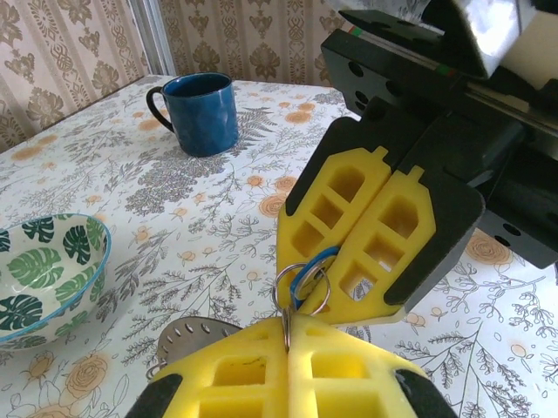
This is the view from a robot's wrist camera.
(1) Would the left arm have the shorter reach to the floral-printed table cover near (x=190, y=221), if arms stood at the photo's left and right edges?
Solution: yes
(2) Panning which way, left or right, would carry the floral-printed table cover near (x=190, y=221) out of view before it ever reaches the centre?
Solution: right
